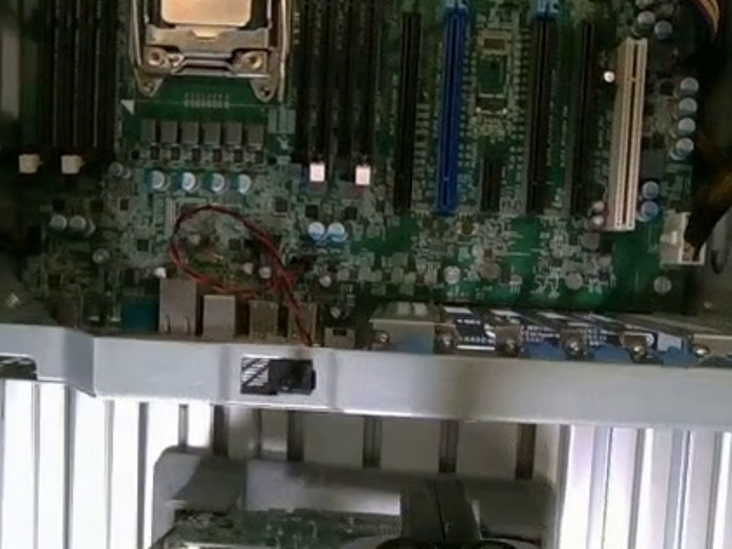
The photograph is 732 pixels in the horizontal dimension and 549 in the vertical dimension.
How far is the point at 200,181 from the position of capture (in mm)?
333

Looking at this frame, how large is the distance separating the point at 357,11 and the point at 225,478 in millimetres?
238

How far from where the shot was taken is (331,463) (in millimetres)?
352

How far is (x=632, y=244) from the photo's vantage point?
0.323 meters

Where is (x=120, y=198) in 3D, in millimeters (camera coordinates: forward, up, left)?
(337, 36, 119)

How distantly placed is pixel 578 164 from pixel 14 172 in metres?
0.270

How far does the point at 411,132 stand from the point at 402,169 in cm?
1.8

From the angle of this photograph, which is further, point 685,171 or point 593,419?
point 685,171

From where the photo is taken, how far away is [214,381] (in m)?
0.180

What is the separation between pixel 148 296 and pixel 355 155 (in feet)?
0.399

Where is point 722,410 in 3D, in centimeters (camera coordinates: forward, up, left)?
(17.4, -3.6, -9.3)

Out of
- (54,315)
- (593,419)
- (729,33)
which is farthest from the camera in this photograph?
(54,315)

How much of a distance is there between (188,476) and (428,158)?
20.2cm

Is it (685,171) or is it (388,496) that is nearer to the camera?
(685,171)

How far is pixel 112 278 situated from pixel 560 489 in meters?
0.250

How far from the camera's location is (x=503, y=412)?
0.177 metres

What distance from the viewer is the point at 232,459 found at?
0.353 meters

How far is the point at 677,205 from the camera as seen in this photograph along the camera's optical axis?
32.0cm

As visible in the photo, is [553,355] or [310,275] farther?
[310,275]

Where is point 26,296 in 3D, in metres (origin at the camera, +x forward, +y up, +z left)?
(0.286, -0.009, 0.141)

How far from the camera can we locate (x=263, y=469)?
352 millimetres

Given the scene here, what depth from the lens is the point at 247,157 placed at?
13.06 inches

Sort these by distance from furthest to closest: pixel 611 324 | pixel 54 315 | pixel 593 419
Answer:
pixel 54 315
pixel 611 324
pixel 593 419
